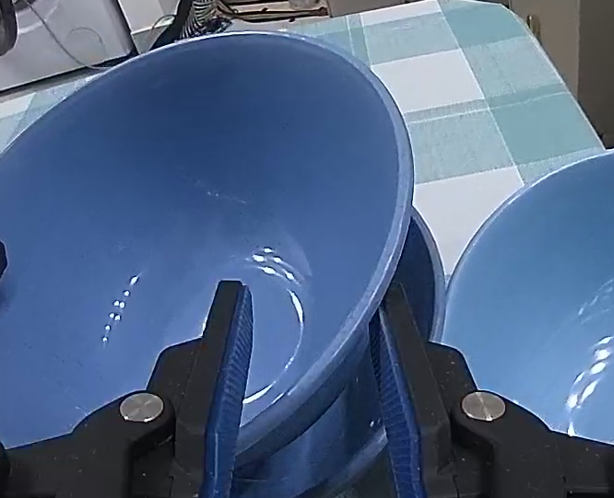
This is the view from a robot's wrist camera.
Of the surface at (380, 280) and the surface at (478, 216), the camera is farther from the surface at (478, 216).
From the surface at (521, 457) to the surface at (478, 216) it is 257 millimeters.
Looking through the camera, the surface at (521, 457) is about 69 millimeters away.
The range from the camera to the surface at (50, 218) is 211 millimeters.
Comparing how far the surface at (258, 180) and the surface at (573, 457) are from the camera, the farther is the surface at (258, 180).
The surface at (258, 180) and the surface at (50, 218) are 86 millimeters apart.
The photo places the surface at (453, 470) at a depth of 73 millimeters.
